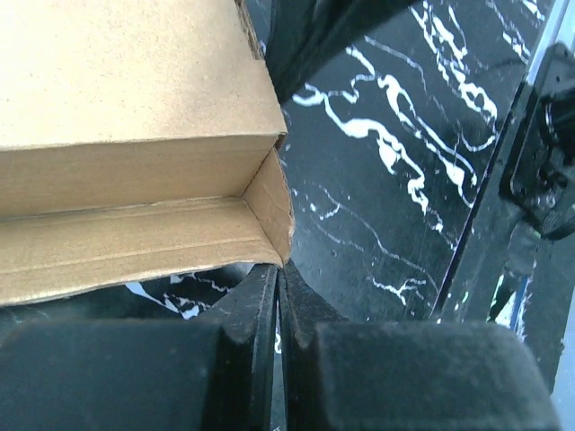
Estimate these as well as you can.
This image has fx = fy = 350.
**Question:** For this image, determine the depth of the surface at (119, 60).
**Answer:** Around 10.6 cm

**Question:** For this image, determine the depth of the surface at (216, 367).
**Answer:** Around 3.8 cm

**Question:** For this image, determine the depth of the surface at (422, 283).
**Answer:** Around 22.1 cm

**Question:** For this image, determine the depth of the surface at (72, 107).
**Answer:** Around 9.6 cm

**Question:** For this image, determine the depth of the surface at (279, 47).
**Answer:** Around 14.0 cm

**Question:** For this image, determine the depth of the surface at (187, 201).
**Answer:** Around 14.1 cm

